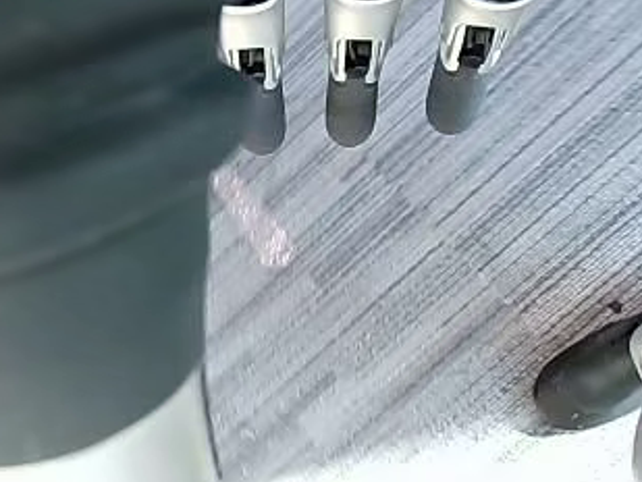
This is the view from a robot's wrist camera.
Estimate the camera's range to the surface at [402, 360].
Answer: about 22.8 in
distance from camera to the surface at [591, 395]?
Answer: about 20.6 in
camera to the surface at [530, 414] distance pls
Answer: about 21.5 in
Depth estimate for the surface at [7, 447], please.
Answer: about 2.5 in
